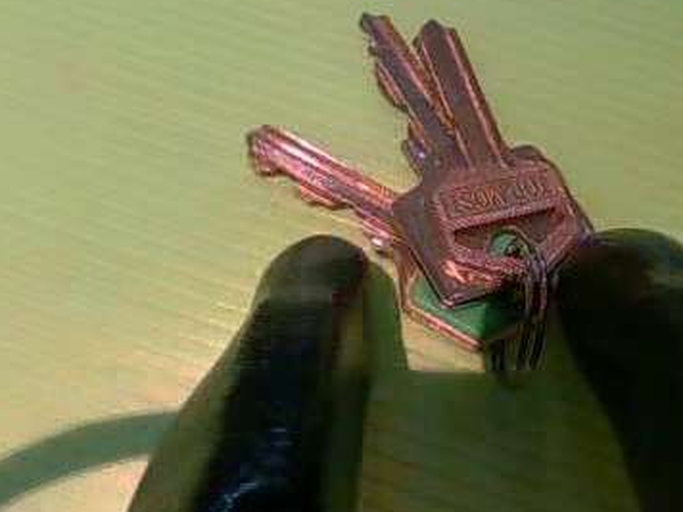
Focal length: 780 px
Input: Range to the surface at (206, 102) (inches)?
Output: About 4.7 inches from the camera.
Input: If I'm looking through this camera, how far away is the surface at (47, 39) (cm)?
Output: I'd say 12.6 centimetres.
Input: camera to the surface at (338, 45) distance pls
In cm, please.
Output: Its depth is about 12.1 centimetres.
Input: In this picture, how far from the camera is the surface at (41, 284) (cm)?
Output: That's 11.2 centimetres.
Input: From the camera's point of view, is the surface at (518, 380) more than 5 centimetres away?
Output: Yes.
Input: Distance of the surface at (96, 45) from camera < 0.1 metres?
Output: No.
